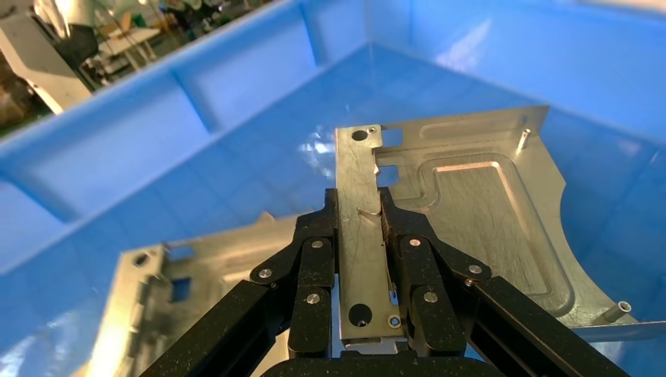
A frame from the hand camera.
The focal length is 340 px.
Operator: Who is nearer to the camera, point (643,298) or point (170,226)? Answer in a sentence.
Robot: Point (643,298) is nearer the lens.
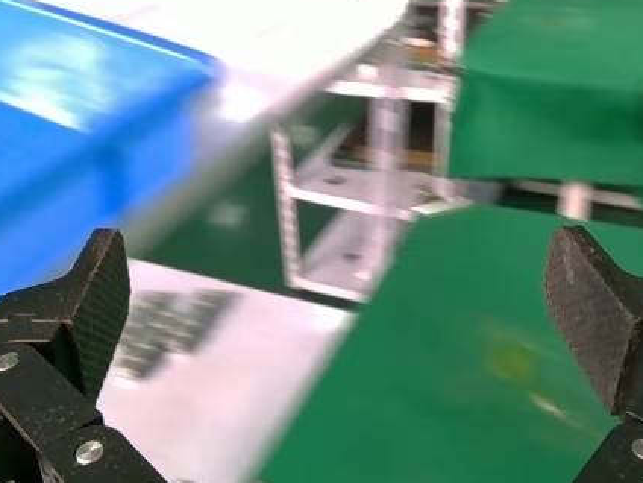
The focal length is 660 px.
Operator: Who is nearer to the camera, point (90,164) or point (338,359)? Answer in a sentence.
Robot: Point (90,164) is nearer the lens.
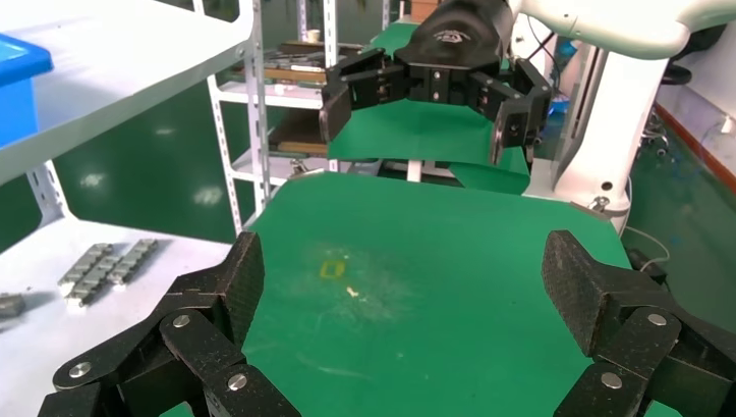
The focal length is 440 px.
Operator: Who is nearer to the camera, point (491,28) or point (336,186)? Answer in a sentence.
Robot: Point (491,28) is nearer the lens.
